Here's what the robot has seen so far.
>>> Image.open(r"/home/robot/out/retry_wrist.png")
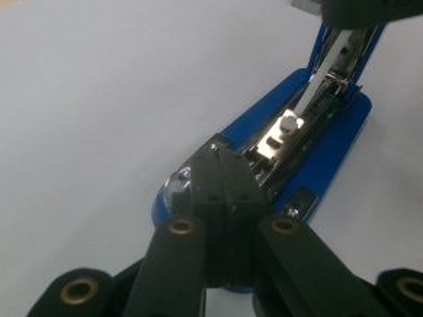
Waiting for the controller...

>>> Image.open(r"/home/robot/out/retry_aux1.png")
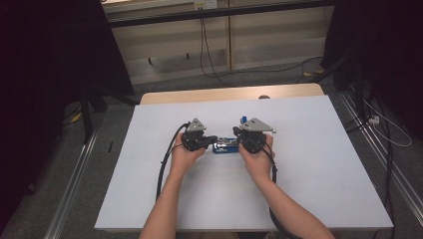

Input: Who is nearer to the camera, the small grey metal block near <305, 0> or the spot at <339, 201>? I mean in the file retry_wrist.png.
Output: spot at <339, 201>
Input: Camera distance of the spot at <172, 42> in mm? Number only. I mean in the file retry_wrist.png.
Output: 218
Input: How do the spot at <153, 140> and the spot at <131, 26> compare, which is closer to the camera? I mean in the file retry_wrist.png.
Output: spot at <153, 140>
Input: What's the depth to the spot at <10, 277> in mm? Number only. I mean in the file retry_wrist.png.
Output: 117
